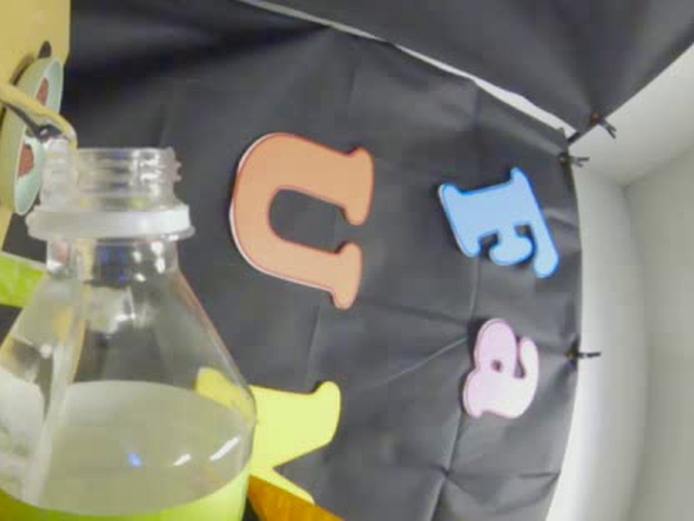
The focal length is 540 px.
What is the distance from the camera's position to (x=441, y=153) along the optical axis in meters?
1.138

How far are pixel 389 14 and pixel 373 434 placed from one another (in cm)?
90.7

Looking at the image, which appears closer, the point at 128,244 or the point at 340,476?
the point at 128,244

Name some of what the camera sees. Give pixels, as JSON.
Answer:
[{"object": "clear plastic bottle", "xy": [111, 437]}]

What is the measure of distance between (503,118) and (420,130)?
0.318 meters

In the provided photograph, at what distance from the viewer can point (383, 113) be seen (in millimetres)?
1064

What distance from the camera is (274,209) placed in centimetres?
89.6

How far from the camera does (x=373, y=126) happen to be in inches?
41.09

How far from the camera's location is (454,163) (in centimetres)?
115.7

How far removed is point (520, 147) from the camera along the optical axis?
1.311m

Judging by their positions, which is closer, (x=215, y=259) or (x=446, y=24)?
(x=215, y=259)

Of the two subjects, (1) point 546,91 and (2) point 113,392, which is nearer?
(2) point 113,392

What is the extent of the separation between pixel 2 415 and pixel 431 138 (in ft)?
3.686

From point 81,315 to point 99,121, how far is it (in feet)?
2.565

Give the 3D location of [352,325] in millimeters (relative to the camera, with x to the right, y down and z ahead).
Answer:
(12, 127, 950)

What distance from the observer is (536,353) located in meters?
1.228

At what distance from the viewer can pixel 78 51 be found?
29.86 inches

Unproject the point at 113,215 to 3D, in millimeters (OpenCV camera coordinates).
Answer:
(-43, -10, 94)
